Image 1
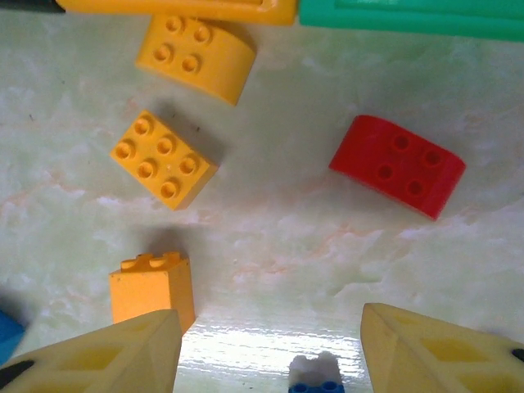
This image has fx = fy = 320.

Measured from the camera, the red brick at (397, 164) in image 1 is 15.5cm away.
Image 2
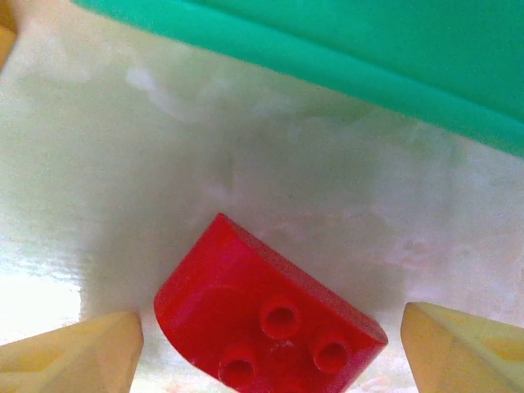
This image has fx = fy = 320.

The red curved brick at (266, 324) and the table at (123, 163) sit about 5.5cm from each other.
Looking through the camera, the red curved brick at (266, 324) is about 7.4cm away.
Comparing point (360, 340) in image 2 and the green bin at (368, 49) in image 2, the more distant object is point (360, 340) in image 2.
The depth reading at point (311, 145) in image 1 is 17.9cm.
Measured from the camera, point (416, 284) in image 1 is 17.4cm away.
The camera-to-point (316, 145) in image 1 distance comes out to 17.8cm.
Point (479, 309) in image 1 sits 17.0cm from the camera.
